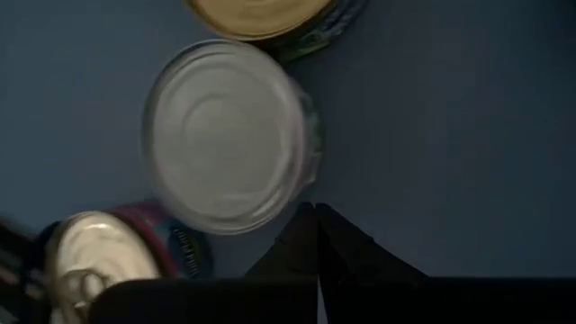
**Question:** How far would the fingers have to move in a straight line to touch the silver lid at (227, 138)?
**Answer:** 49 mm

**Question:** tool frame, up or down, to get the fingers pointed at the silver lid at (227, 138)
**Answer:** up

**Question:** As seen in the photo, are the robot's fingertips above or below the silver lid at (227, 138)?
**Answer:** below

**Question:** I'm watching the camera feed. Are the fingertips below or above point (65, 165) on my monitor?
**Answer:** below

